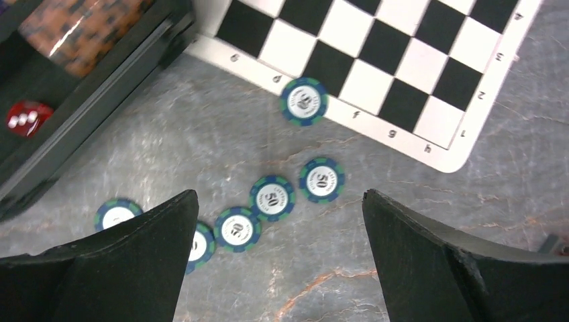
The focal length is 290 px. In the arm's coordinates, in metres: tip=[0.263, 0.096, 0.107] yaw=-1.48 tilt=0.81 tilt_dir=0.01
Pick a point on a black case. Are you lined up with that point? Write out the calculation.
Black case: at (88, 100)
Spot straight below the gripper: (270, 171)
Offset right in the image ≈ -0.114 m
Offset up in the image ≈ 0.052 m
Image right, in the arm's axes = (cos(yaw), sin(yaw)) = (cos(-1.48), sin(-1.48)) = (0.091, -0.996)
Image up, in the arm's axes = (-sin(yaw), cos(yaw)) = (0.996, 0.091)
Move = offset right × image right + offset up × image up = -0.114 × (0.091, -0.996) + 0.052 × (0.996, 0.091) = (0.041, 0.118) m
Target = tip + move = (0.263, 0.096) + (0.041, 0.118) = (0.304, 0.214) m
Distance to move = √(0.041² + 0.118²) = 0.125 m
Lined up (within 0.02 m)? 0.125 ≥ 0.02, so no
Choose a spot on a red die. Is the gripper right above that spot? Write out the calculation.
Red die: at (28, 114)
Spot straight below the gripper: (270, 171)
Offset right in the image ≈ -0.151 m
Offset up in the image ≈ 0.043 m
Image right, in the arm's axes = (cos(yaw), sin(yaw)) = (cos(-1.48), sin(-1.48)) = (0.091, -0.996)
Image up, in the arm's axes = (-sin(yaw), cos(yaw)) = (0.996, 0.091)
Move = offset right × image right + offset up × image up = -0.151 × (0.091, -0.996) + 0.043 × (0.996, 0.091) = (0.029, 0.154) m
Target = tip + move = (0.263, 0.096) + (0.029, 0.154) = (0.292, 0.250) m
Distance to move = √(0.029² + 0.154²) = 0.157 m
Lined up (within 0.02 m)? 0.157 ≥ 0.02, so no
